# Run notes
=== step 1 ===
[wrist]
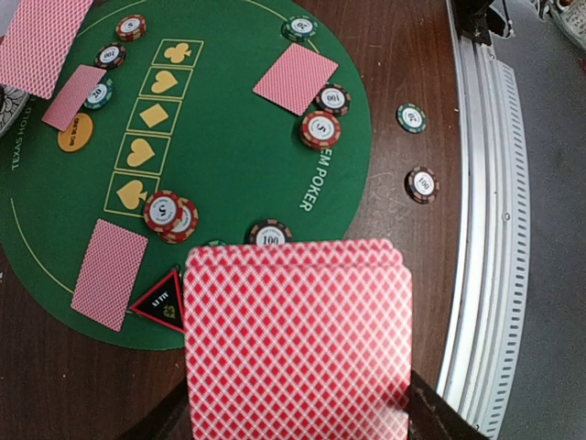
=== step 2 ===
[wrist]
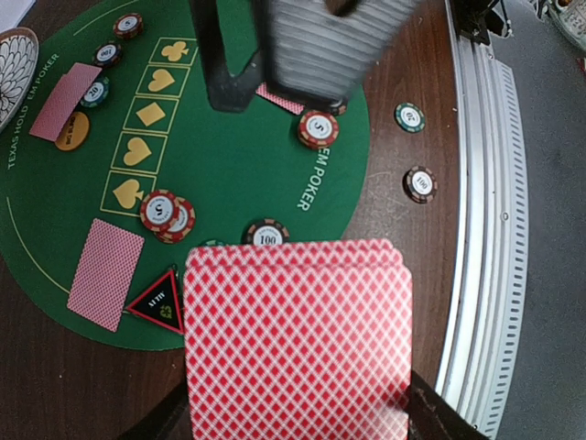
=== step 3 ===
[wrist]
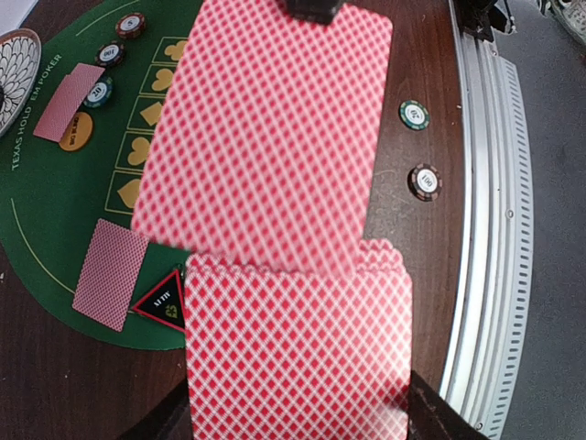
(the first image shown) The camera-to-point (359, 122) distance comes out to 32.7 centimeters.
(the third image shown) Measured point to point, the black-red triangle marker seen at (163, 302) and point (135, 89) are 23.7 centimeters apart.
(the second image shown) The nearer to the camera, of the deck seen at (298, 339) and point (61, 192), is the deck seen at (298, 339).
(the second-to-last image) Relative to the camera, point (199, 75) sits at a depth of 30.5 centimeters.
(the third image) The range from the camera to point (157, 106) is 29.3 centimeters.
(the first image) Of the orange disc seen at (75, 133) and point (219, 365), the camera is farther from the orange disc seen at (75, 133).
